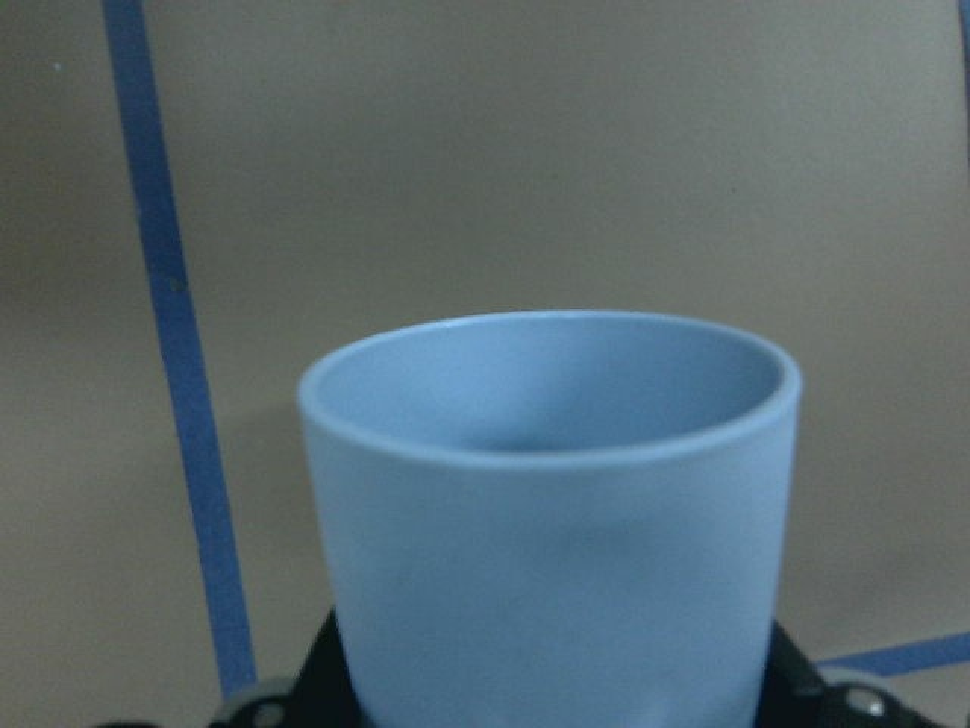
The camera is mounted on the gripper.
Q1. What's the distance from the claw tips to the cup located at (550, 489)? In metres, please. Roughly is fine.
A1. About 0.07 m.

